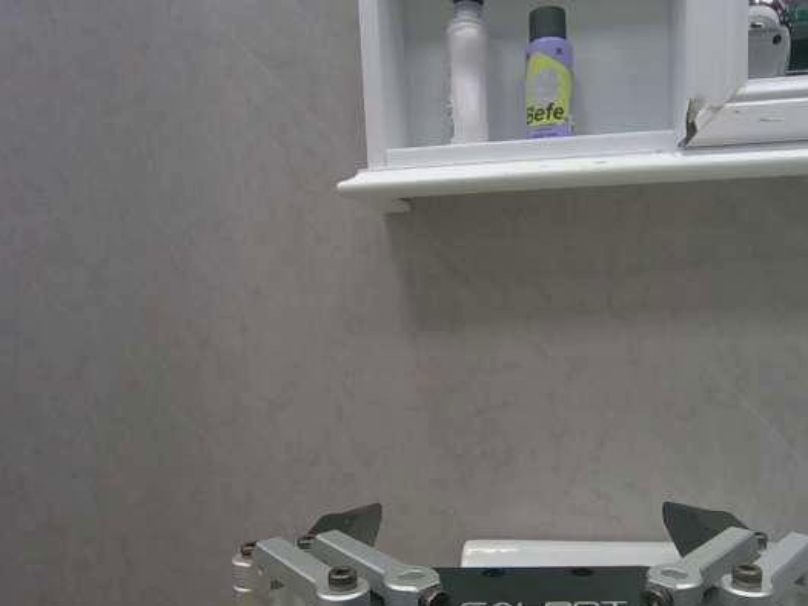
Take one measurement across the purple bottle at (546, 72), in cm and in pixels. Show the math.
Real size ≈ 4.0 cm
Opposite edges: (527, 72), (572, 72)
Apparent size = 572 − 527 = 45 px
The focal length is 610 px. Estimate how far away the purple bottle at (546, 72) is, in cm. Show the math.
Depth = focal length × real size ÷ apparent size = 610 × 4.0 ÷ 45 = 54.2 cm
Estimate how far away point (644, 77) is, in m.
0.594
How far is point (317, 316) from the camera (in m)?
0.678
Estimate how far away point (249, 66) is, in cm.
65.1
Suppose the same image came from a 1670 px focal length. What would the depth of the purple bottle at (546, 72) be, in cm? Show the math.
Depth = focal length × real size ÷ apparent size = 1670 × 4.0 ÷ 45 = 148.4 cm
